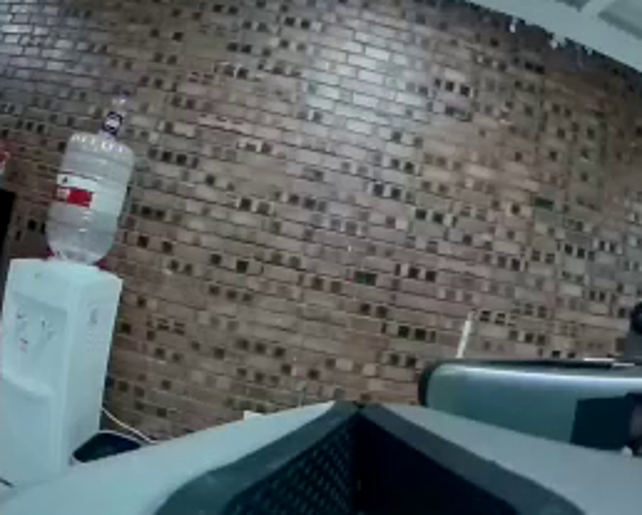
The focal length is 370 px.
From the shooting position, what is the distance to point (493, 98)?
1473mm

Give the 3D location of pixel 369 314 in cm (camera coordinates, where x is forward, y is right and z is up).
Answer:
(145.9, 18.8, -22.6)

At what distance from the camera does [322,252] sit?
4.763ft

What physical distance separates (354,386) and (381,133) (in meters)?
1.03

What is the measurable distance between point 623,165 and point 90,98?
8.260 feet

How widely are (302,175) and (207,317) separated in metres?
0.67

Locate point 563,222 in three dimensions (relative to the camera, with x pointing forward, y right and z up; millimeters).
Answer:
(1488, 1088, 143)

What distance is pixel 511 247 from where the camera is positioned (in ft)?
4.85

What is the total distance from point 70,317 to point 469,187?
1522mm

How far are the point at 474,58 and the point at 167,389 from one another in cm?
192.7

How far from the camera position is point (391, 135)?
1.46 metres

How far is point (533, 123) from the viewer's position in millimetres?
1482

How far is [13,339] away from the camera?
105.1 centimetres

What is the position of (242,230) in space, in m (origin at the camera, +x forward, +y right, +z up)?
(1.440, -0.304, 0.104)

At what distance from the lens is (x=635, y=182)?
1.51 m

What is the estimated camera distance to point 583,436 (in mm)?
106

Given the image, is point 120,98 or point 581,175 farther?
point 581,175

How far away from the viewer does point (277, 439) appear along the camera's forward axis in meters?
0.09

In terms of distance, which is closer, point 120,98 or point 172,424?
point 120,98

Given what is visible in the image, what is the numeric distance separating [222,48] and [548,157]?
4.991ft

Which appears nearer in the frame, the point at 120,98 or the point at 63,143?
the point at 120,98
